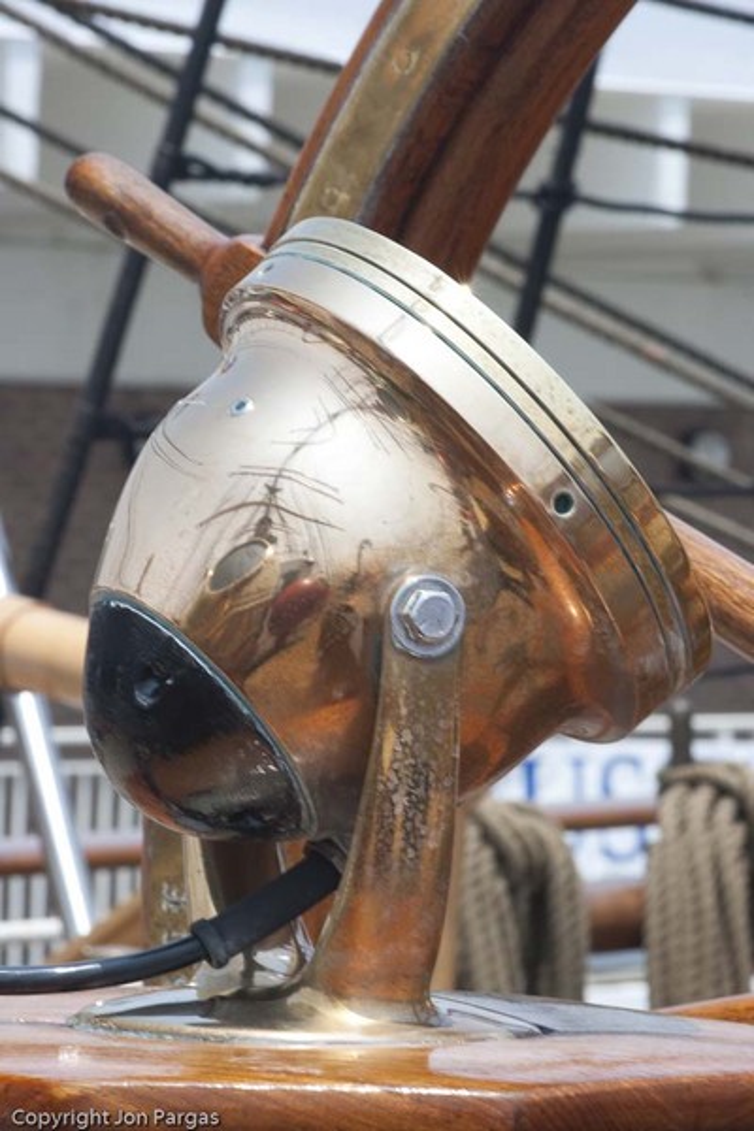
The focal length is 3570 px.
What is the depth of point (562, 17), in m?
1.42
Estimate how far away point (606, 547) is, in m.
1.29
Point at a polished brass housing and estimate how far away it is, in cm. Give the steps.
Location: (372, 509)
Endpoints: (140, 458), (705, 639)
Size in the image = √((705 - 140)² + (639 - 458)²) = 593 px
Actual size ≈ 21.5 cm
Depth = focal length × actual size / size in the image = 3570 × 21.5 / 593 = 129.4 cm
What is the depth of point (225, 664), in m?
1.27
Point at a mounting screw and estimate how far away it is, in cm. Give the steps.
Location: (426, 617)
Endpoints: (423, 656), (430, 573)
Size in the image = √((430 - 423)² + (656 - 573)²) = 83 px
Actual size ≈ 3.0 cm
Depth = focal length × actual size / size in the image = 3570 × 3.0 / 83 = 129.0 cm
